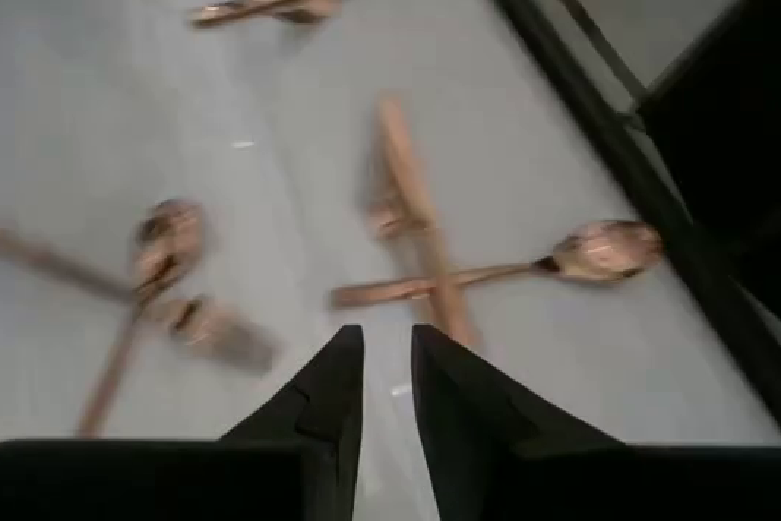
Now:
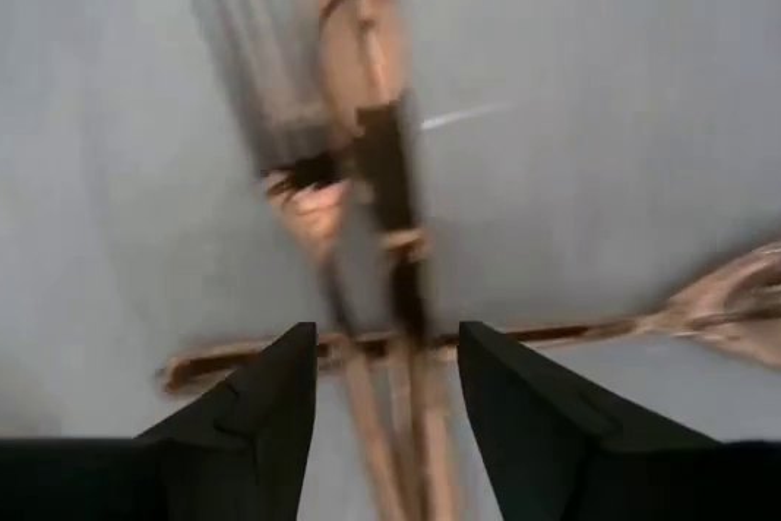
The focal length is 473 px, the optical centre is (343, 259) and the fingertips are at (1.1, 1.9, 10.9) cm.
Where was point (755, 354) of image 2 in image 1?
[588, 272]
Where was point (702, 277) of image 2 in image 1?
[555, 242]
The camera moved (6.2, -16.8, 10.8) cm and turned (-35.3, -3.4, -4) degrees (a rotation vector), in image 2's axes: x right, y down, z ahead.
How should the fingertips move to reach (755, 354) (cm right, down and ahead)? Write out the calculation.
Match in image 1: (588, 272)
Lens distortion: small
With the camera's turn undone = (588, 272) rotated by (35.3, 3.4, 4) degrees = (687, -38)
Disparity in y = -38 - 354 = -392 px
Pixels from centre = -38 - 259 = -297 px
Depth = (focal length · move down - pixels from centre · move ahead) / disparity = (473 · (-16.8) - (-297) · 10.8) / (-392) = (-7946.4 - (-3207.6)) / (-392) = -4738.8 / (-392) = 12.1 cm
Right of the camera ≈ 10.7 cm
Down from the camera ≈ 2.5 cm
From the fingertips = (right, down, depth) - fingertips = (10.7, 2.5, 12.1) - (1.1, 1.9, 10.9) = (9.6, 0.6, 1.2) cm
Would closing now pinch that exact spot? no
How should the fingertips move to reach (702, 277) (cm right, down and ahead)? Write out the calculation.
Match in image 1: (555, 242)
Lens distortion: small
With the camera's turn undone = (555, 242) rotated by (35.3, 3.4, 4) degrees = (662, -86)
Disparity in y = -86 - 277 = -363 px
Pixels from centre = -86 - 259 = -345 px
Depth = (focal length · move down - pixels from centre · move ahead) / disparity = (473 · (-16.8) - (-345) · 10.8) / (-363) = (-7946.4 - (-3726)) / (-363) = -4220.4 / (-363) = 11.6 cm
Right of the camera = (x - centre x) · depth / focal length = (702 - 343) · 11.6 / 473 = 8.8 cm
Down from the camera = (y - centre y) · depth / focal length = (277 - 259) · 11.6 / 473 = 0.4 cm
From the fingertips = (right, down, depth) - fingertips = (8.8, 0.4, 11.6) - (1.1, 1.9, 10.9) = (7.7, -1.5, 0.7) cm
Would closing now pinch that exact spot? no
